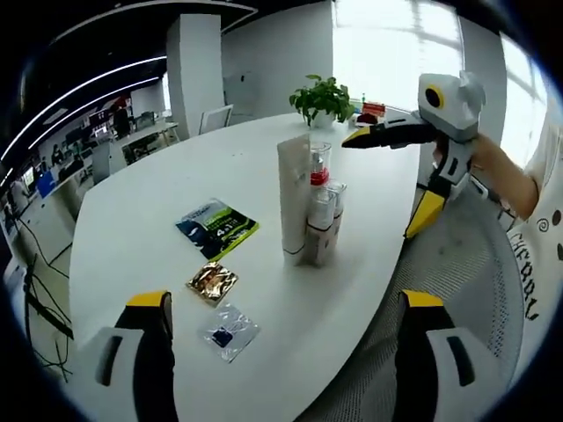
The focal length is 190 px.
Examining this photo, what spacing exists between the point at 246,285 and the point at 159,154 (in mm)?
940

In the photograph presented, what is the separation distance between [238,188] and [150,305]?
1.360ft

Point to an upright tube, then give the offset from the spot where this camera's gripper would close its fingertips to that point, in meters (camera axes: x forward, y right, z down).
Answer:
(294, 197), offset (0.076, 0.012, -0.065)

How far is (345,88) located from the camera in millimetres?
943

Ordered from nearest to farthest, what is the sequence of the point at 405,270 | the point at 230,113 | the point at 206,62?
the point at 405,270, the point at 230,113, the point at 206,62

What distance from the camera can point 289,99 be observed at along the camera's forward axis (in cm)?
97.6

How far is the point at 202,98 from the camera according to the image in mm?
2277

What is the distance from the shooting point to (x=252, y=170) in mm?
555

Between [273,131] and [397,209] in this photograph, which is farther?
[273,131]

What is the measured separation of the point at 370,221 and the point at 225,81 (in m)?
3.894

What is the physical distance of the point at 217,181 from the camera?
1.650 ft

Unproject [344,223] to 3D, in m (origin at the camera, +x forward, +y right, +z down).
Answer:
(0.353, 0.115, 0.026)

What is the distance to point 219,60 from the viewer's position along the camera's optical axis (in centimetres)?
211.7

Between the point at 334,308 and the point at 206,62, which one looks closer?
the point at 334,308

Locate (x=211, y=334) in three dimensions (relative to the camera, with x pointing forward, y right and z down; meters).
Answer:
(0.185, -0.094, 0.158)

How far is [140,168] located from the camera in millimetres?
676

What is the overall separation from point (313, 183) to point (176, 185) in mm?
464

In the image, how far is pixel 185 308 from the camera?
21.1 cm
